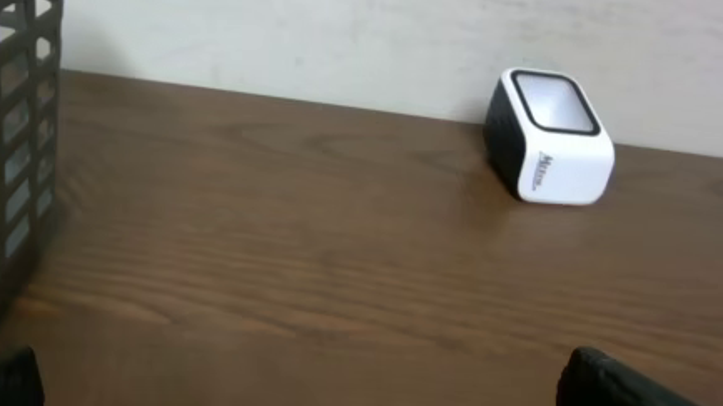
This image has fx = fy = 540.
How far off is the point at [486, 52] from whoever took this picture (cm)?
about 61.3 cm
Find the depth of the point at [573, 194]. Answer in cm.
about 52.2 cm
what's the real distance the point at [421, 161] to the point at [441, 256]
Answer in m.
about 0.150 m
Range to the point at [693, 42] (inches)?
about 24.9 in
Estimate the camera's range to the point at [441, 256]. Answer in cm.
about 42.3 cm
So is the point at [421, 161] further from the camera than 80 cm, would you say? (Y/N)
N
